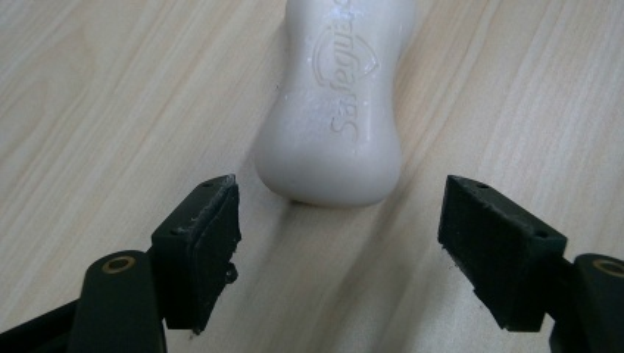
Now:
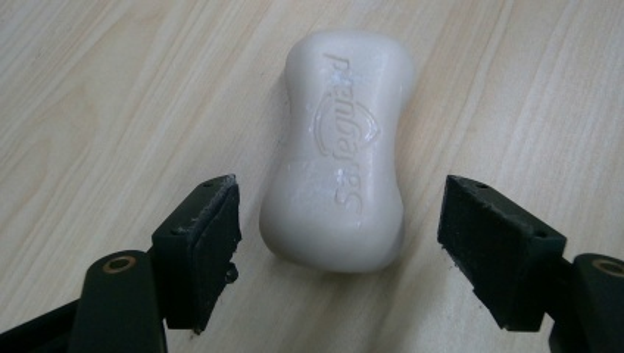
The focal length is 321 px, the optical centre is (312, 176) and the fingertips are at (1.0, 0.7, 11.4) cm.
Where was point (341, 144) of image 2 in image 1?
[339, 75]
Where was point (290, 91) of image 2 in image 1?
[290, 31]
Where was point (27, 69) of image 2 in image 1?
[25, 11]
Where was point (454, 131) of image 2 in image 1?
[453, 81]
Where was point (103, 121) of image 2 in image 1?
[102, 64]
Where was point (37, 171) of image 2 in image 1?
[33, 112]
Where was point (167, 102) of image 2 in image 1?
[166, 46]
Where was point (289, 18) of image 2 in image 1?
out of view
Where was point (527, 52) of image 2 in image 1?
[532, 4]
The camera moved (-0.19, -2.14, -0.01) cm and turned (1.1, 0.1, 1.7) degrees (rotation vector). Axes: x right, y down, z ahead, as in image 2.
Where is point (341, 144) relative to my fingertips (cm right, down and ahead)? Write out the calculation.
Same point in image 1: (339, 75)
Lens distortion: small
With the camera's turn undone = (339, 75) rotated by (-1.1, -0.1, -1.7) degrees = (335, 81)
Shift in y = 81 - 144 = -63 px
Pixels from centre = 81 - 176 = -95 px
Depth = (focal length * move down - pixels from centre * move ahead) / shift = (321 * (-2.14) - (-95) * (-0.01)) / (-63) = (-686.94 - 0.95) / (-63) = -687.89 / (-63) = 10.9 cm
Right of the camera = (x - centre x) * depth / focal length = (341 - 312) * 10.9 / 321 = 1.0 cm
Down from the camera = (y - centre y) * depth / focal length = (144 - 176) * 10.9 / 321 = -1.1 cm
Offset = (right, down, depth) - fingertips = (1.0, -1.1, 10.9) - (1.0, 0.7, 11.4) = (0.0, -1.8, -0.5) cm
Between the fingers? no
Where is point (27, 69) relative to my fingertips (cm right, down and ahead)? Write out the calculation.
Same point in image 1: (25, 11)
Lens distortion: small
With the camera's turn undone = (25, 11) rotated by (-1.1, -0.1, -1.7) degrees = (22, 27)
Shift in y = 27 - 69 = -42 px
Pixels from centre = 27 - 176 = -149 px
Depth = (focal length * move down - pixels from centre * move ahead) / shift = (321 * (-2.14) - (-149) * (-0.01)) / (-42) = (-686.94 - 1.49) / (-42) = -688.43 / (-42) = 16.4 cm
Right of the camera = (x - centre x) * depth / focal length = (27 - 312) * 16.4 / 321 = -14.6 cm
Down from the camera = (y - centre y) * depth / focal length = (69 - 176) * 16.4 / 321 = -5.5 cm
Offset = (right, down, depth) - fingertips = (-14.6, -5.5, 16.4) - (1.0, 0.7, 11.4) = (-15.6, -6.2, 5.0) cm
Between the fingers? no
